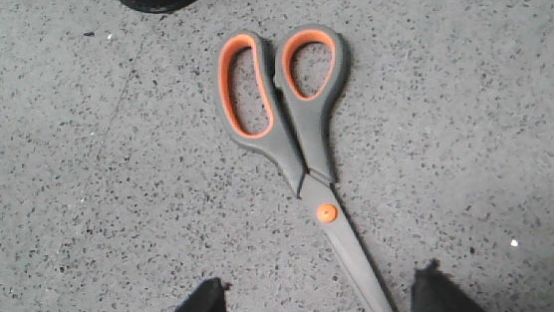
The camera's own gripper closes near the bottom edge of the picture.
**How far off are the gripper fingertips from the scissors near (294, 133) (metres)? Roughly is fine.**
My estimate: 0.16 m.

